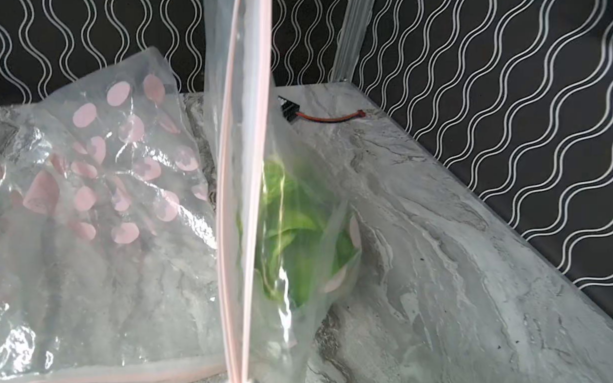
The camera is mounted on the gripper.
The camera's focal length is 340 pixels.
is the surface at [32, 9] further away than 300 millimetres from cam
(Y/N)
Y
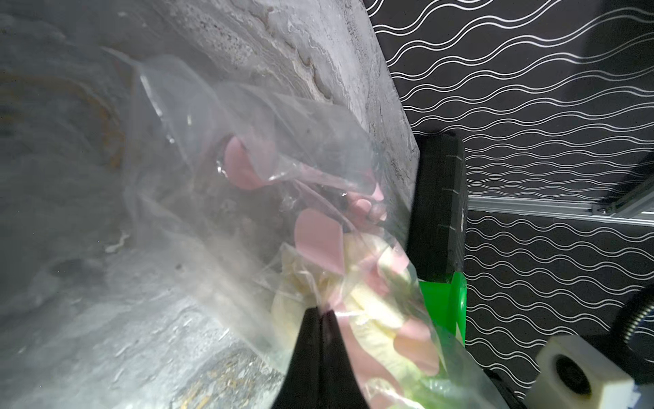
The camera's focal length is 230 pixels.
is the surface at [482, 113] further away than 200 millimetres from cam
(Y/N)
Y
